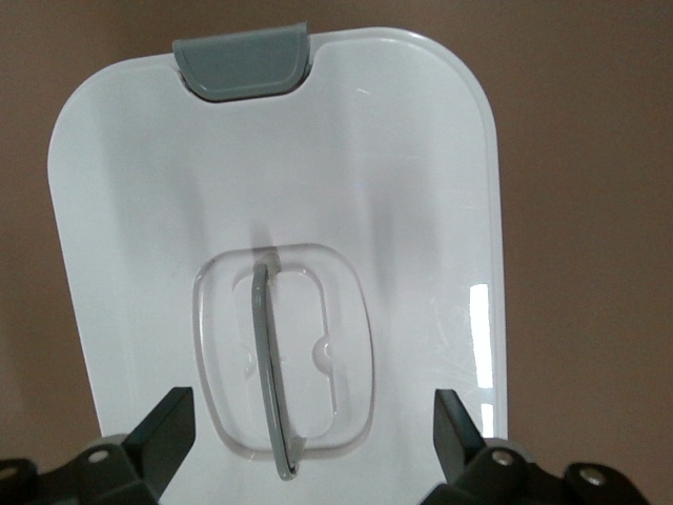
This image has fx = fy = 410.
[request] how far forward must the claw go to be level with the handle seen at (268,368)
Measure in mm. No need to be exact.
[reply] Around 51 mm.
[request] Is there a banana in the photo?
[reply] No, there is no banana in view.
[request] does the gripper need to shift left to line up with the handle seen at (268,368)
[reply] Yes.
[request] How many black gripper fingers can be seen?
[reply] There are two black gripper fingers in view.
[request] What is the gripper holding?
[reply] Nothing
